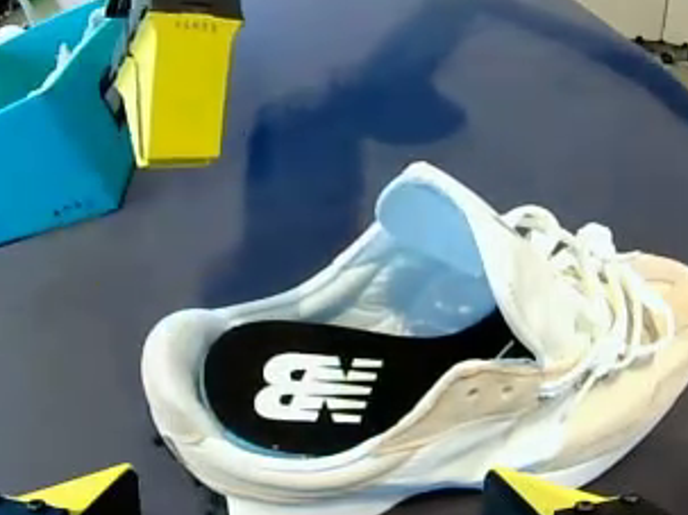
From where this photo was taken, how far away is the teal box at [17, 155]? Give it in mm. 360 millimeters
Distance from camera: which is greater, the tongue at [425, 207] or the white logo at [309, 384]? the white logo
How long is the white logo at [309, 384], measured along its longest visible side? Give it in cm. 4.1 centimeters
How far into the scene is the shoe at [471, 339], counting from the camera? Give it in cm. 20.1 centimeters
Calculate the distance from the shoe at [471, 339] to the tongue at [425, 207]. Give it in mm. 70 millimeters
